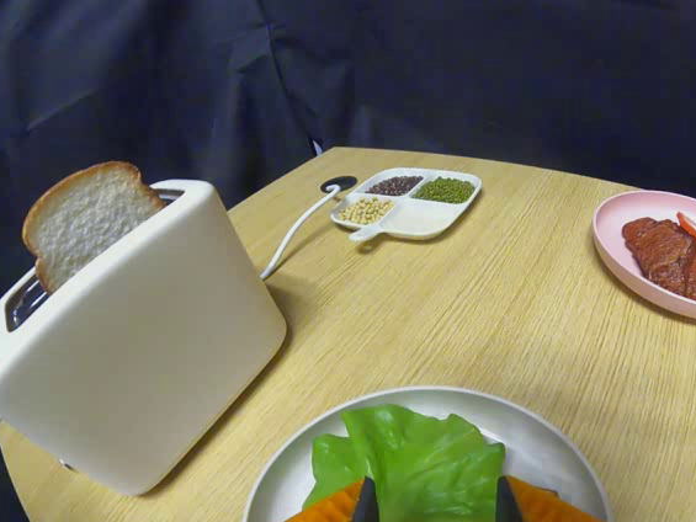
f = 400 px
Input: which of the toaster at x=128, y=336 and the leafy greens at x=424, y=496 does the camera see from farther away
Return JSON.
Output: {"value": "toaster"}
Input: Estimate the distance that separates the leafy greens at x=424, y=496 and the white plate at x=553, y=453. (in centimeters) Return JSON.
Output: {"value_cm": 7.8}
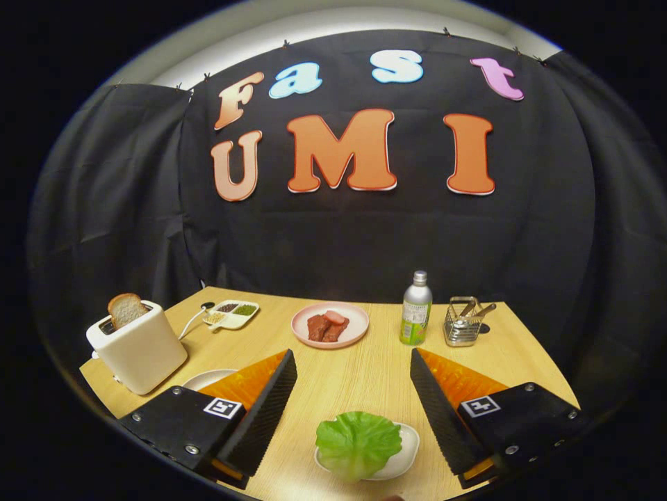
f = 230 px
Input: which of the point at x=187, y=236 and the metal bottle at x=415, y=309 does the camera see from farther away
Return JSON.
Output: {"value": "point at x=187, y=236"}
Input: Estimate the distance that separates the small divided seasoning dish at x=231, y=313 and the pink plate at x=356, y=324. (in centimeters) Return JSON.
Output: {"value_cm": 38.7}
